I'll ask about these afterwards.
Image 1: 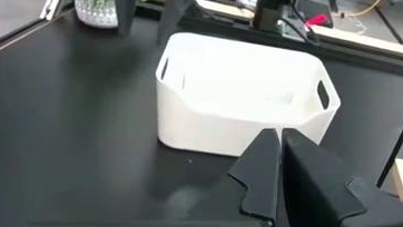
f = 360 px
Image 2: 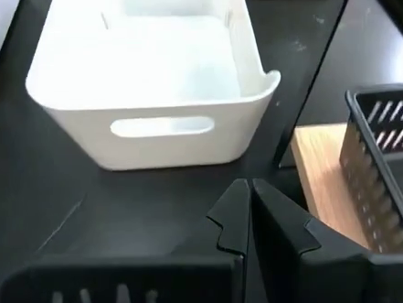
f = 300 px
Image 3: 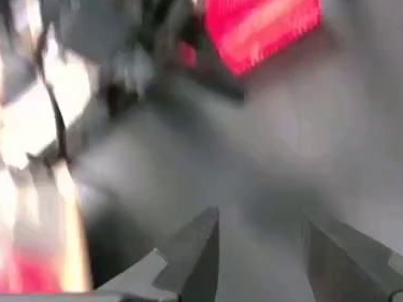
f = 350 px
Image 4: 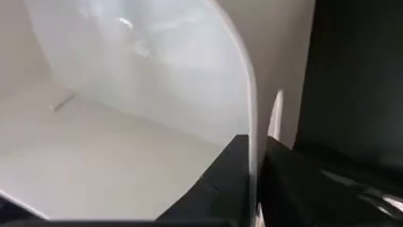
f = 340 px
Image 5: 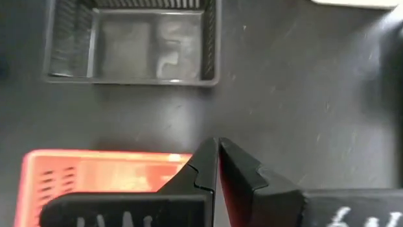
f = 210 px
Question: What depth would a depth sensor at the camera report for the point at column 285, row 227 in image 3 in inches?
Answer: 11.4

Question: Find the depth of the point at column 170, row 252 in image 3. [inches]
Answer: 2.9

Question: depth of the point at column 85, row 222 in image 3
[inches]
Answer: 16.7

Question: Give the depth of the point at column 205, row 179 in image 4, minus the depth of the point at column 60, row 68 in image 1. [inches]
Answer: -18.6

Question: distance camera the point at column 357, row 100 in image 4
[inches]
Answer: 9.0

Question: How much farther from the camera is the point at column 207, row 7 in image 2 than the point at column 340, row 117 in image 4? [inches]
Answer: 3.0

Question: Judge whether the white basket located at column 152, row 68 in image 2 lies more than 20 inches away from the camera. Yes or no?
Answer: No.

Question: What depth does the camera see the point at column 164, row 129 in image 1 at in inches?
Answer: 16.3

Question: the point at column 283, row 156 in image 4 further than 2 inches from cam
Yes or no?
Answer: Yes.

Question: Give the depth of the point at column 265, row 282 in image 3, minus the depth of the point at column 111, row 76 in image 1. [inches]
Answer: -10.5

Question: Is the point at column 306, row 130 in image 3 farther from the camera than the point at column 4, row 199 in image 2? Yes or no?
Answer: Yes.

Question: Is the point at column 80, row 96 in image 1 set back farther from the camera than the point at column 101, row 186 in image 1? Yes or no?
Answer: Yes.

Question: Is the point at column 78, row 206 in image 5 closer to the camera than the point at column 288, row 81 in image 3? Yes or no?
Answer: Yes.

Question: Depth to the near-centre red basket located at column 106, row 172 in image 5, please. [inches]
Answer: 9.0

